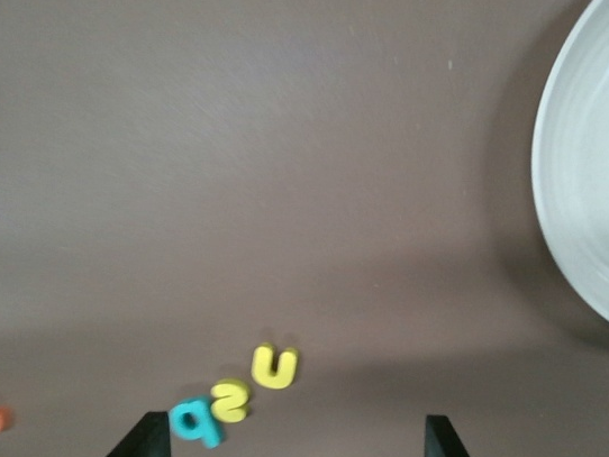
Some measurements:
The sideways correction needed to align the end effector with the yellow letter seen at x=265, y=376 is 0.025 meters to the left.
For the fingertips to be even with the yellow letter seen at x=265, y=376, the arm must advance 0.083 meters.
